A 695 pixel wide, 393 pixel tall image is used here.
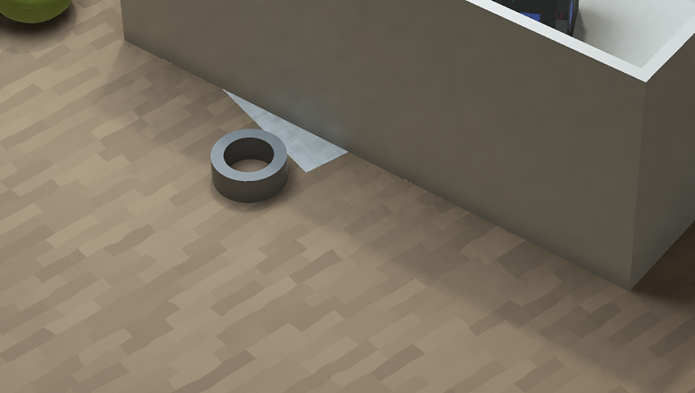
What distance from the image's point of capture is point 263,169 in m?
1.677

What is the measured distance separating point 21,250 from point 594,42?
41.0 centimetres

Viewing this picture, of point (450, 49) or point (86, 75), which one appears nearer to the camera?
point (450, 49)

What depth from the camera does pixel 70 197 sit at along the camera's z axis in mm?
1689

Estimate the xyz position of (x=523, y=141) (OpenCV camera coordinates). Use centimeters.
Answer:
(10.5, -3.3, 160.0)

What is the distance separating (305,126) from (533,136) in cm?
19.4

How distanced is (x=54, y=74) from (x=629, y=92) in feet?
1.436

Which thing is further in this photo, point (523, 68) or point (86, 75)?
point (86, 75)

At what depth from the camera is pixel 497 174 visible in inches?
64.33

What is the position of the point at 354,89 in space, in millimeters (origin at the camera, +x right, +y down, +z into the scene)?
(4, -67, 1672)

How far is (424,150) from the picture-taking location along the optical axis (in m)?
1.664

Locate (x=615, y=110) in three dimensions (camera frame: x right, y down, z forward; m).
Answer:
(0.153, -0.049, 1.533)

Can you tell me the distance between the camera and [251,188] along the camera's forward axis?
5.492 feet

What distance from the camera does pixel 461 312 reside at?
1612 millimetres

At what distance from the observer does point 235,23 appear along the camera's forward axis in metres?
1.709

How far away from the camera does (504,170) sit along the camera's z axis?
1.627 m

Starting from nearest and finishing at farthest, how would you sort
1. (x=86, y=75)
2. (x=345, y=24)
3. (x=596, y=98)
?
(x=596, y=98)
(x=345, y=24)
(x=86, y=75)

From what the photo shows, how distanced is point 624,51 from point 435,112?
0.196m

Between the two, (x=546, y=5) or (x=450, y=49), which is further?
(x=546, y=5)

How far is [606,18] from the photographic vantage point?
179.9 cm

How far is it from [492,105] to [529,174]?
5.0 centimetres

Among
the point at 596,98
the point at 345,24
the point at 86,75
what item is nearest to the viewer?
the point at 596,98

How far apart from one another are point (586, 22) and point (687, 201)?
204mm
